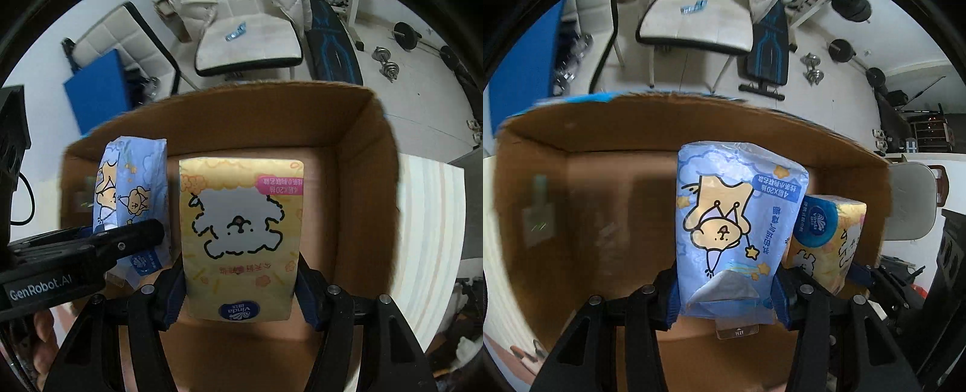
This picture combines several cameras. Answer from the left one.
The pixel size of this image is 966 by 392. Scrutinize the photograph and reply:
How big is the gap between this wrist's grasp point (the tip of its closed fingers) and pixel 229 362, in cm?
14.3

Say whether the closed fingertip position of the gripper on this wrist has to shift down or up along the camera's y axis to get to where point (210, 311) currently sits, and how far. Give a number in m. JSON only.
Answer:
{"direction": "down", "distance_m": 0.028}

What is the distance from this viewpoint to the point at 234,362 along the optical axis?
151mm

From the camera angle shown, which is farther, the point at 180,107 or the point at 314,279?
the point at 180,107

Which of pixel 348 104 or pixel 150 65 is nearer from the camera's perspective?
pixel 348 104

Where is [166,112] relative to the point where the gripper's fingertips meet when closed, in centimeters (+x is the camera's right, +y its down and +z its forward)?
(-6.2, -11.2, 0.2)

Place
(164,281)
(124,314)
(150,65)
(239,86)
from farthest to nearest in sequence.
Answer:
1. (150,65)
2. (239,86)
3. (164,281)
4. (124,314)

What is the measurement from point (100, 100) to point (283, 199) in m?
0.739

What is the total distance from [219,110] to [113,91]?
0.614m

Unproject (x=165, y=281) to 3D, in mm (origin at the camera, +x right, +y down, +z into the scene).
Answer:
(-38, 39, 83)

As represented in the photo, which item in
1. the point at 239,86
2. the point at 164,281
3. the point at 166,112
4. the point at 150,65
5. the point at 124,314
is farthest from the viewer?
the point at 150,65

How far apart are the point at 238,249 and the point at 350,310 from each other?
5.9 cm

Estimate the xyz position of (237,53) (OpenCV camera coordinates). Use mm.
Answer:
(-10, -514, 482)

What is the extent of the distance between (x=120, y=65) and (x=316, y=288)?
2.508 feet

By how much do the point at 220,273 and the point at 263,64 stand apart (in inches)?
25.29

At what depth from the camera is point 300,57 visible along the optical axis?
17.70 inches

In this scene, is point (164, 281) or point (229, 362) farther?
point (229, 362)

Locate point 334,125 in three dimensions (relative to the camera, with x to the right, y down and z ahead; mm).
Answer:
(82, -69, 138)

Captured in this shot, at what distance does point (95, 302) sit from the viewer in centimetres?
6.5

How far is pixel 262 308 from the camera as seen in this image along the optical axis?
9.6cm

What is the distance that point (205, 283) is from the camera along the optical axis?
9.4cm

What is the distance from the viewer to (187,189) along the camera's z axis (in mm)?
88

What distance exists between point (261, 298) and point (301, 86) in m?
0.132

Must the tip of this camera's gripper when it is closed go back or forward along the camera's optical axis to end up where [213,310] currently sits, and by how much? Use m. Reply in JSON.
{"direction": "back", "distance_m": 0.032}

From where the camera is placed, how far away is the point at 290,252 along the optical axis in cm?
8.9

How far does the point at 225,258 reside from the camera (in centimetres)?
9.1

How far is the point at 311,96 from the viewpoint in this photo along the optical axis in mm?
107
